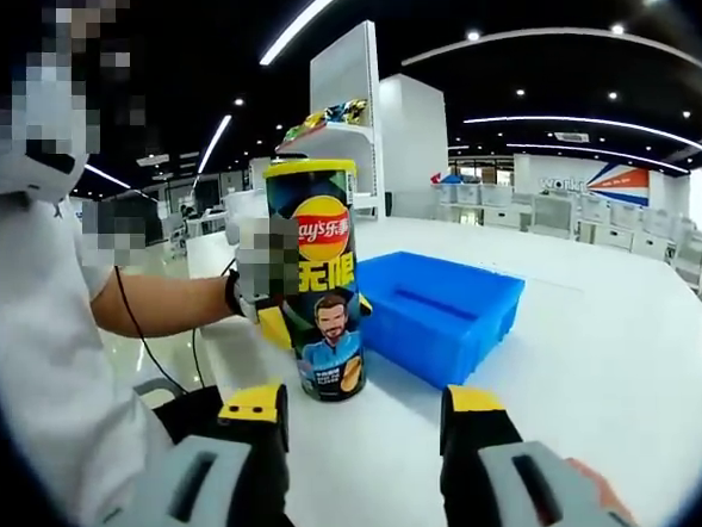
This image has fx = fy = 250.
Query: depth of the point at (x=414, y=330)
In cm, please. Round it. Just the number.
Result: 22
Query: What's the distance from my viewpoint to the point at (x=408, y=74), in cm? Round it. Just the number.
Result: 280
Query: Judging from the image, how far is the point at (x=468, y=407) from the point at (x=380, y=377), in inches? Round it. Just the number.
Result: 7
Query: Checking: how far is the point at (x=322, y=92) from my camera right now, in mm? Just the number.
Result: 1507
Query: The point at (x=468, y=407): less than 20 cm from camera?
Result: yes
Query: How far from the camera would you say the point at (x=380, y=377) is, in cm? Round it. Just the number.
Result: 24
